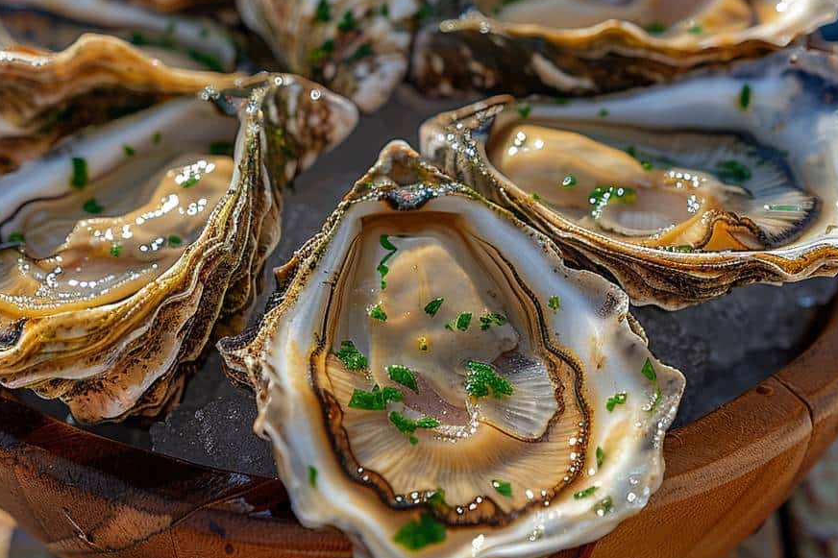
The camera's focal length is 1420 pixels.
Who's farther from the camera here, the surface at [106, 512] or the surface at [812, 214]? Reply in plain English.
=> Looks like the surface at [812, 214].
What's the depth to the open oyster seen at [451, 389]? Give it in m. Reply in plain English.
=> 0.284 m from the camera.
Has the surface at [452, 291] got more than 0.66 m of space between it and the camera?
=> No
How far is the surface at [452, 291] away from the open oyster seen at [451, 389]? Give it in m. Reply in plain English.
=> Close to 0.025 m.
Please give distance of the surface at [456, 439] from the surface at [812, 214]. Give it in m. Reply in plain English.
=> About 0.113 m apart.
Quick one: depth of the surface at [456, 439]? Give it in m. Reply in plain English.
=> The surface at [456, 439] sits about 0.268 m away.
